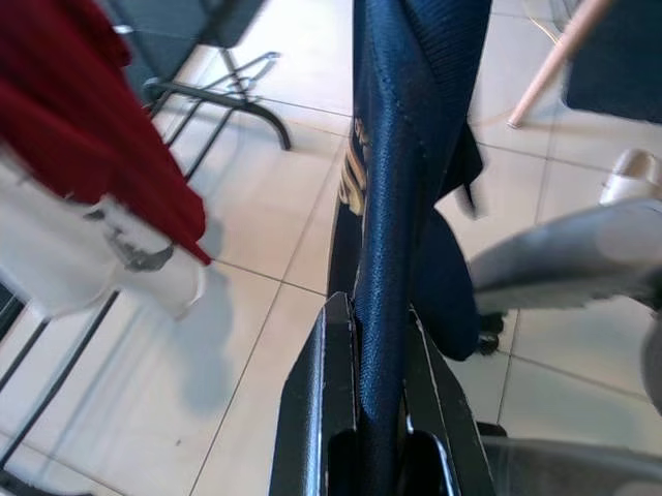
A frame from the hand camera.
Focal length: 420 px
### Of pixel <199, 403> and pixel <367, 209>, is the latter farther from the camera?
No

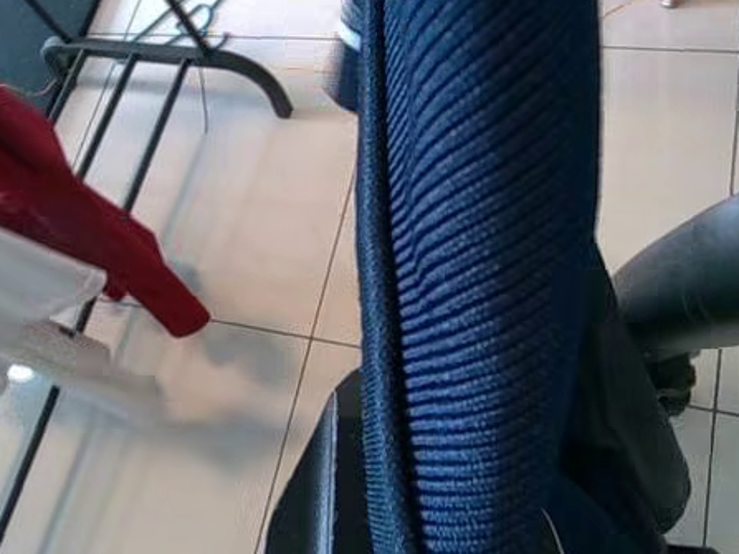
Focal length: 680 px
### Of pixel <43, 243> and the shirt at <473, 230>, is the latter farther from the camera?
No

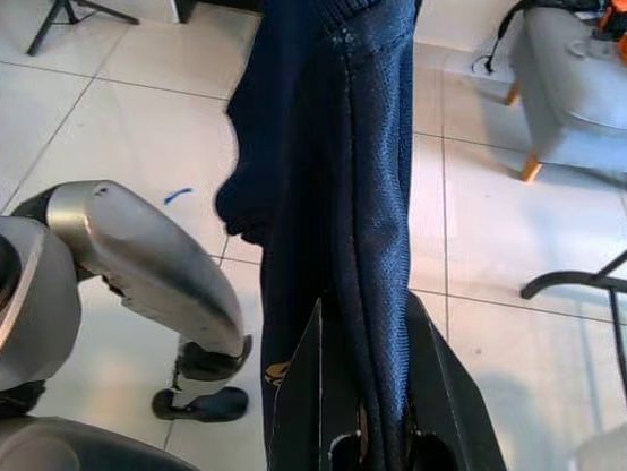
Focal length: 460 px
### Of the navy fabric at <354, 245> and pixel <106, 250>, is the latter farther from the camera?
Yes

